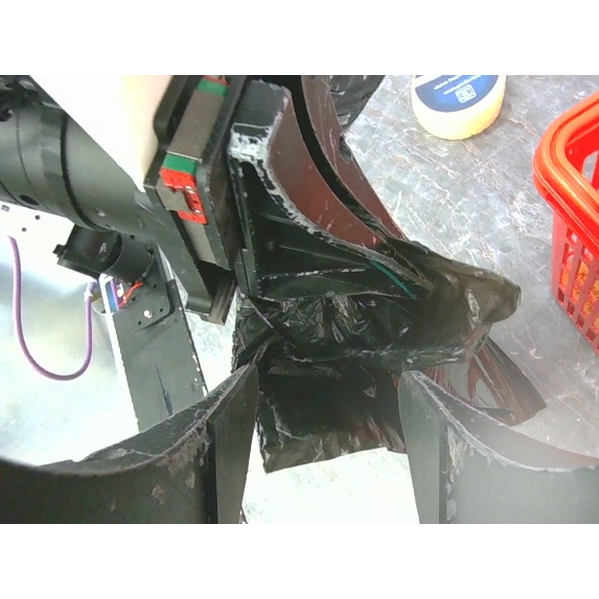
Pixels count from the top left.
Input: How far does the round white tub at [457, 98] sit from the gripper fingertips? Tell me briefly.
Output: roughly 17.3in
